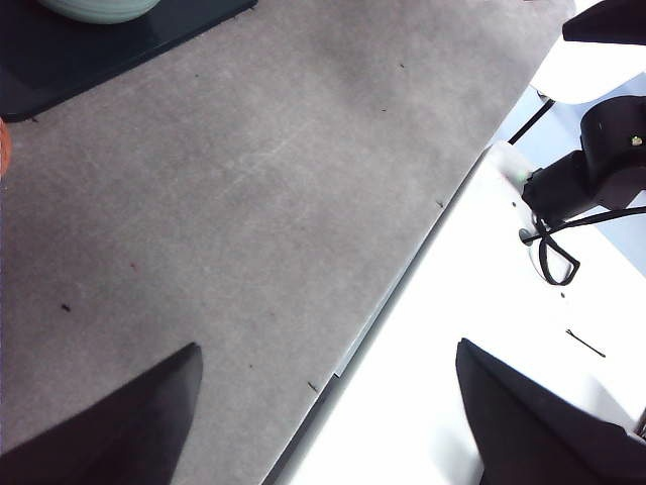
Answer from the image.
Which side border of the image, right or left, has less space between it and the teal bowl at (111, 15)?
(A) right
(B) left
B
To drag the teal bowl at (111, 15) toward the centre of the photo, which way should it be pulled, right or left?
(A) right
(B) left
A
Moving the dark tray at (55, 58) which way, left or right, would make it more off-centre in the picture?
(A) left
(B) right
A
